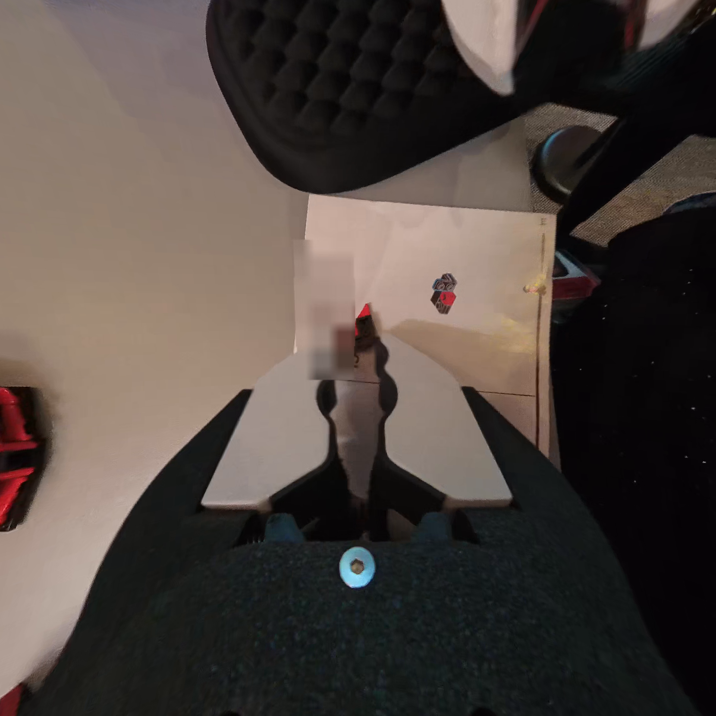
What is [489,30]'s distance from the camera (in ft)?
0.20

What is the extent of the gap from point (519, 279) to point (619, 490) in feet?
0.41

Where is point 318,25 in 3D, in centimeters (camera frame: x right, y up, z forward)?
(-1.9, 15.8, 14.3)

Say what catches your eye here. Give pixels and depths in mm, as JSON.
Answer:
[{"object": "instruction sheet", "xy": [465, 251], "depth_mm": 154}]

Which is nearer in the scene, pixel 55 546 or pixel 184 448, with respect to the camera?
pixel 184 448

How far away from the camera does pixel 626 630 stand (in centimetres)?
4.6

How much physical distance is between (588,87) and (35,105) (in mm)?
330

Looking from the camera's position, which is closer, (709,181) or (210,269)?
(210,269)

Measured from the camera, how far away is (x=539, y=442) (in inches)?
5.74

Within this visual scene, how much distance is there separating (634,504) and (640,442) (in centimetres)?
3.3

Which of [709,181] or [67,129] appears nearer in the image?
[67,129]

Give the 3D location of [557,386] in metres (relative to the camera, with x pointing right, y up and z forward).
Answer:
(0.128, -0.018, 0.192)

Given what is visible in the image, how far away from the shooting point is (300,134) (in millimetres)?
139

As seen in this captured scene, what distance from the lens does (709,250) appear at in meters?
0.19

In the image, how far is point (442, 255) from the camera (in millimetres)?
154

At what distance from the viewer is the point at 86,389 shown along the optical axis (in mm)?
145

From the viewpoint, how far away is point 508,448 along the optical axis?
7.5 centimetres

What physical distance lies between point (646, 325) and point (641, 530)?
120 mm
